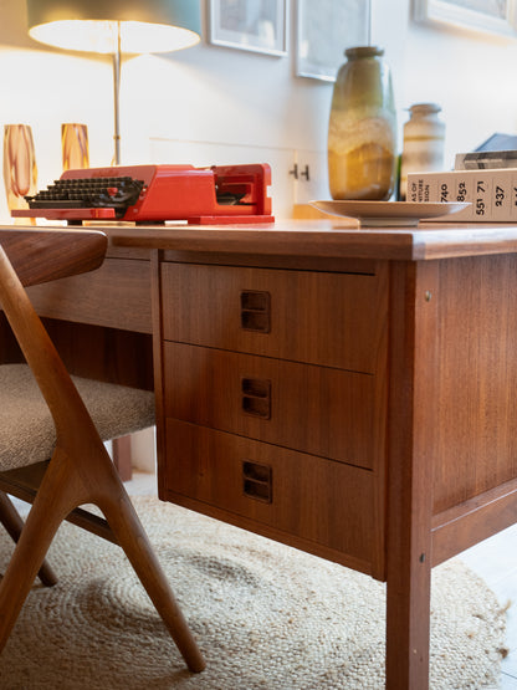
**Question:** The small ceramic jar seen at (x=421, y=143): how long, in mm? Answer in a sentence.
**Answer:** The longest visible dimension of the small ceramic jar seen at (x=421, y=143) is 175mm.

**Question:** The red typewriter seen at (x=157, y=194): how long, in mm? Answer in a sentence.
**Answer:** The longest visible dimension of the red typewriter seen at (x=157, y=194) is 374mm.

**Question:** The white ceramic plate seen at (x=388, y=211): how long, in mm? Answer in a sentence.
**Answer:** The longest visible dimension of the white ceramic plate seen at (x=388, y=211) is 196mm.

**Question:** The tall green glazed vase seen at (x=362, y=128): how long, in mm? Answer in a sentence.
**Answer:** The longest visible dimension of the tall green glazed vase seen at (x=362, y=128) is 275mm.

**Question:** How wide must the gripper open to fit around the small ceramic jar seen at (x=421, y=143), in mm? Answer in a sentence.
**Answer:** A grasp on the small ceramic jar seen at (x=421, y=143) requires a jaw opening of about 70mm.

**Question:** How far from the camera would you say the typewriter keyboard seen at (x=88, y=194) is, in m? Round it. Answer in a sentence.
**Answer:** In this image, the depth of the typewriter keyboard seen at (x=88, y=194) is roughly 1.79m.

